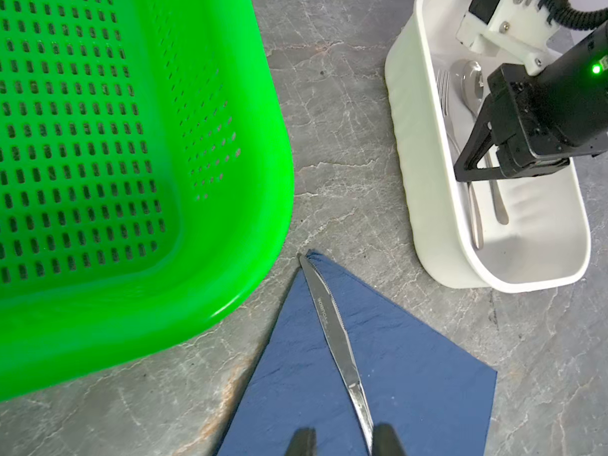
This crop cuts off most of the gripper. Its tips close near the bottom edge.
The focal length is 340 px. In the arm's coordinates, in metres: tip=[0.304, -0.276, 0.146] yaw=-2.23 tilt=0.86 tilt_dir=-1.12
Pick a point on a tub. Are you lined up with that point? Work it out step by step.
Tub: at (413, 177)
Where the gripper would land if lowered vertically: (334, 450)
Gap right in the image: about 0.125 m
Gap up in the image: about 0.156 m
Image right, in the arm's axes = (cos(yaw), sin(yaw)) = (cos(-2.23), sin(-2.23)) = (-0.612, -0.790)
Image up, in the arm's axes = (-sin(yaw), cos(yaw)) = (0.790, -0.612)
Move = gap right * image right + gap up * image up = 0.125 * (-0.612, -0.790) + 0.156 * (0.790, -0.612) = (0.047, -0.194) m
New position = tip + move = (0.304, -0.276) + (0.047, -0.194) = (0.351, -0.470) m
Length of the move = sqrt(0.047^2 + (-0.194)^2) = 0.200 m
Lined up (within 0.02 m)? 0.200 >= 0.02, so no
